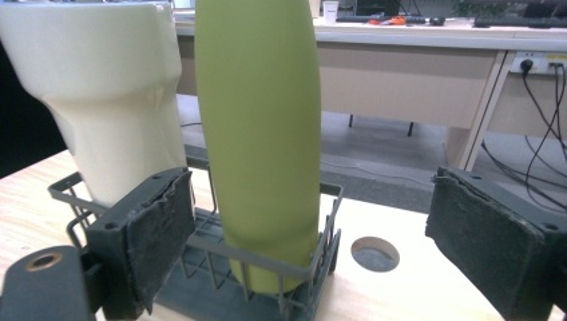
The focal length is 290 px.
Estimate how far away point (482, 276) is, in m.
0.075
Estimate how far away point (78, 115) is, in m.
0.179
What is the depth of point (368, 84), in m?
1.368
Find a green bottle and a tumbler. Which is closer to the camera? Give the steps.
Green bottle: at (258, 134), depth ≈ 14.4 cm
Tumbler: at (106, 86), depth ≈ 16.7 cm
Compare the depths: 14.4 < 16.7
Answer: green bottle
